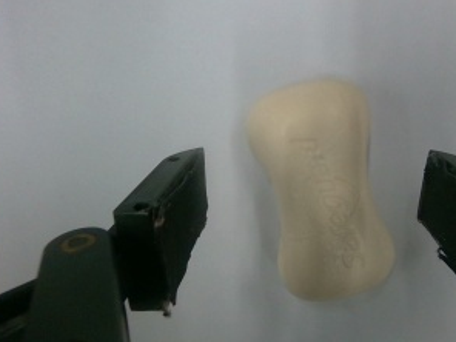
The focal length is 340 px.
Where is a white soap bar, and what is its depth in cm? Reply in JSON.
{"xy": [308, 120], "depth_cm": 12.2}
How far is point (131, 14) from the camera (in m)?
0.143
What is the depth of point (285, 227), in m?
0.131
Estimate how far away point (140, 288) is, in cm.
7.1
